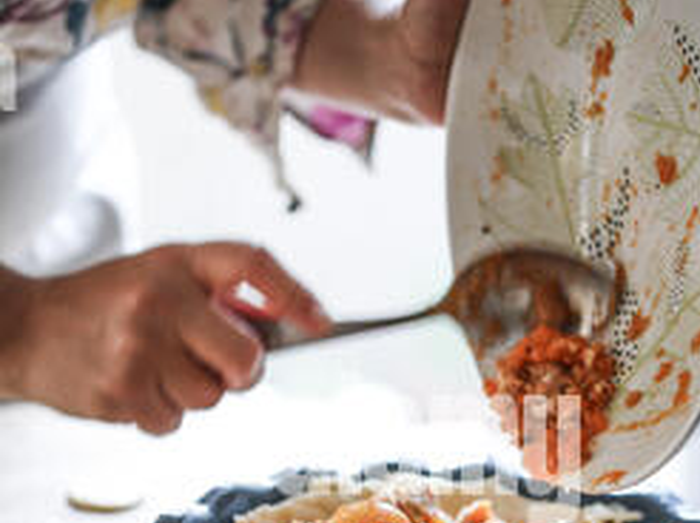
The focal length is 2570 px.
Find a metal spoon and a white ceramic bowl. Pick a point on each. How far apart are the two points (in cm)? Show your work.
Metal spoon: pixel (499, 302), depth ≈ 108.1 cm
White ceramic bowl: pixel (624, 143), depth ≈ 105.5 cm
Offset across the image ≈ 8.1 cm
Depth offset = 108.1 - 105.5 = 2.6 cm
Straight-line distance = √(offset across the image² + depth offset²) = √(8.1² + 2.6²) = 8.5 cm
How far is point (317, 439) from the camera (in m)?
1.40
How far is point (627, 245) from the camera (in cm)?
105.2
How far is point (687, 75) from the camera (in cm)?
100.9
